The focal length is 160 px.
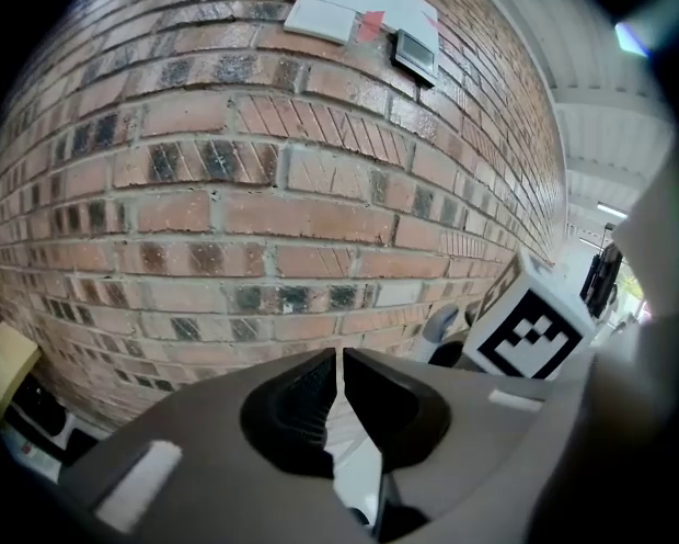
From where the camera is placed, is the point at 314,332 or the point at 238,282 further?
the point at 314,332

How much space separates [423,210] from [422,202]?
14 millimetres

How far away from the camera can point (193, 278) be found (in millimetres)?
179

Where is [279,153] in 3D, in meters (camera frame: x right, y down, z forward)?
(-0.069, -0.139, 0.162)

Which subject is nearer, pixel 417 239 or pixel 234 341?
pixel 234 341

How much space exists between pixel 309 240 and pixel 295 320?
0.135 meters

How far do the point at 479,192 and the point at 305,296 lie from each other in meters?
0.447

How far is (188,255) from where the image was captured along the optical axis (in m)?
0.167

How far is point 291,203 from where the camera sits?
0.629 ft

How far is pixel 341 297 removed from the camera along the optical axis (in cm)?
27.6

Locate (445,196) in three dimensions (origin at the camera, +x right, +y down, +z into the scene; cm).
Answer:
(20.1, -14.3, 26.8)

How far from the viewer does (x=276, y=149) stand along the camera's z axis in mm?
159

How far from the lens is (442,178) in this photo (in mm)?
250

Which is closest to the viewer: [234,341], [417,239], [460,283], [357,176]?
[357,176]

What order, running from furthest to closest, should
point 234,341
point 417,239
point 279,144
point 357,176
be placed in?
point 417,239
point 234,341
point 357,176
point 279,144

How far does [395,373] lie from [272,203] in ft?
0.671

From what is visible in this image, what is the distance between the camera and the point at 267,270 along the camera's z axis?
0.703 ft

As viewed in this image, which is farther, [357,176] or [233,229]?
[357,176]

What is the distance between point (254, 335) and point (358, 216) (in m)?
0.250

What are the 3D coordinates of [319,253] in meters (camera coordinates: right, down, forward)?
(-0.029, -0.026, 0.231)

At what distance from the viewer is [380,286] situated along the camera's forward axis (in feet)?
0.975

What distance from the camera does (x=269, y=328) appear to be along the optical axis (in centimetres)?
25.2

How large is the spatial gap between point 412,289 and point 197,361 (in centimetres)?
44.8
